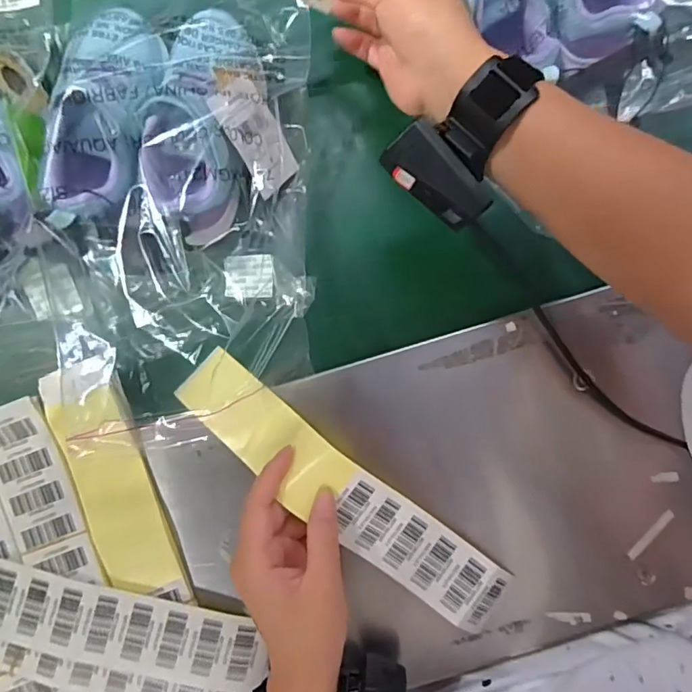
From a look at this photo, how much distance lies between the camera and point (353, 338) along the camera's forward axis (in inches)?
16.17

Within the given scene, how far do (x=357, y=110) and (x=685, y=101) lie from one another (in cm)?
25.4

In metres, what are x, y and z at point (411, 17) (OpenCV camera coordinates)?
(0.039, -0.196, 0.299)

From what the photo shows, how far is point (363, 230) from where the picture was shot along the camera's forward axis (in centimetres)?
41.2

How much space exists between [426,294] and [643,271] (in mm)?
169

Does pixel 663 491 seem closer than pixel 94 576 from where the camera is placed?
No

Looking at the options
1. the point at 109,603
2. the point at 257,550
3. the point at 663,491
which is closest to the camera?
the point at 257,550

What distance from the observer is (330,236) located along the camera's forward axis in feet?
1.332

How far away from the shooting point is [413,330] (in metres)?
0.416

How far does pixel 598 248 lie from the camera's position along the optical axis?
295 millimetres

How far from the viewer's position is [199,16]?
0.353 meters

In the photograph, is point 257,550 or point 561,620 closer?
point 257,550

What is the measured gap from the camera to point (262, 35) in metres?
0.365

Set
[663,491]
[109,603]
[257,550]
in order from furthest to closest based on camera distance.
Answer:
[663,491], [109,603], [257,550]

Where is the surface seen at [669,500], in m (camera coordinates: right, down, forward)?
(0.289, 0.138, 0.448)

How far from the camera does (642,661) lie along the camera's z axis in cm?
28.8

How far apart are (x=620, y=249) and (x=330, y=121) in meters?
0.252

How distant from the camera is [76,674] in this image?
0.356 m

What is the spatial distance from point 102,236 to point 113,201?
0.088ft

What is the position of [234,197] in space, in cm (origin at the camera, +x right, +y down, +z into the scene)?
(-8.6, -11.5, 38.7)

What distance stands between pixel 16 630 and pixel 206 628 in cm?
13.4

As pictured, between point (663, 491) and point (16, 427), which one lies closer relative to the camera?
point (16, 427)

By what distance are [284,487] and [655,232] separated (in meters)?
0.268
